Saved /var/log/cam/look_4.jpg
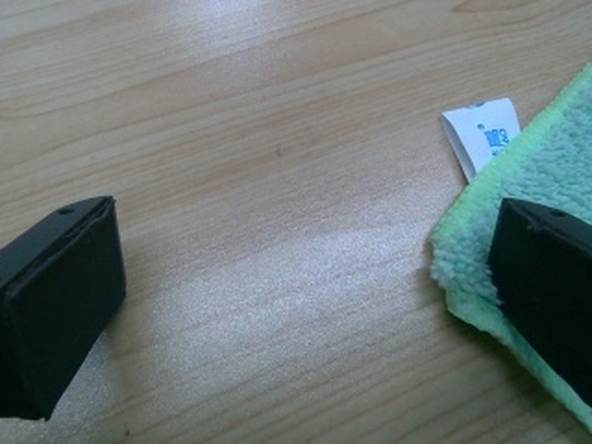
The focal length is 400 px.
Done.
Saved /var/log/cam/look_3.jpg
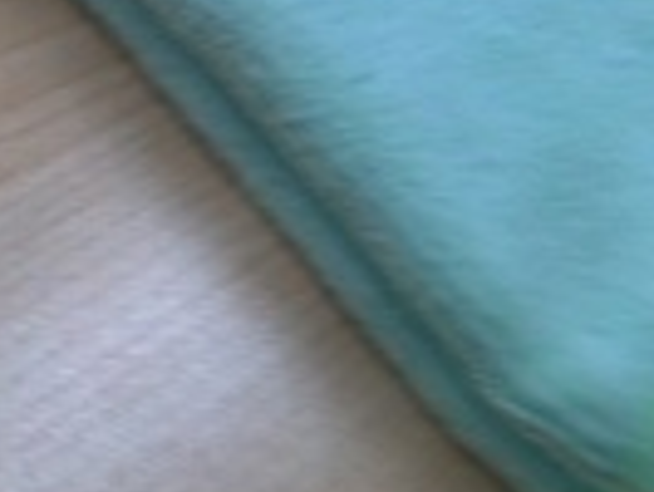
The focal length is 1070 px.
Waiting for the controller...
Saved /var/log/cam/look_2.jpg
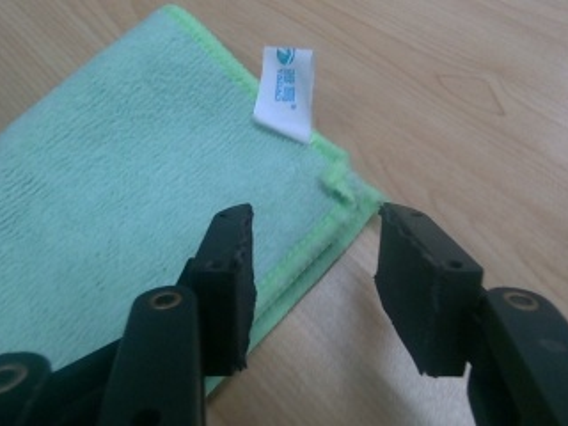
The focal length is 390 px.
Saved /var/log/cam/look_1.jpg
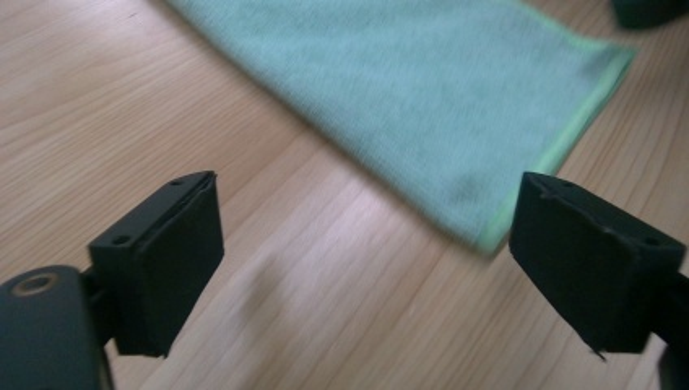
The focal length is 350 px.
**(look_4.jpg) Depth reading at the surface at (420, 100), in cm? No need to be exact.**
Maybe 12 cm.

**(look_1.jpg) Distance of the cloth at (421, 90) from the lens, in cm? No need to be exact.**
It's roughly 15 cm from the lens.

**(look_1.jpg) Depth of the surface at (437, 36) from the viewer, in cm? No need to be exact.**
It's roughly 16 cm from the lens.

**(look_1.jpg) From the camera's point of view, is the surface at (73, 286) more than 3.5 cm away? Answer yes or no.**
yes

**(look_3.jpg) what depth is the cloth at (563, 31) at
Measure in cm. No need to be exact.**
The depth is 13 cm.

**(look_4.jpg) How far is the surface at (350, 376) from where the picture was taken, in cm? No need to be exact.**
Approximately 9 cm.

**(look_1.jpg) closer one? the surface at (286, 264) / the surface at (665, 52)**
The surface at (286, 264) is the nearer one.

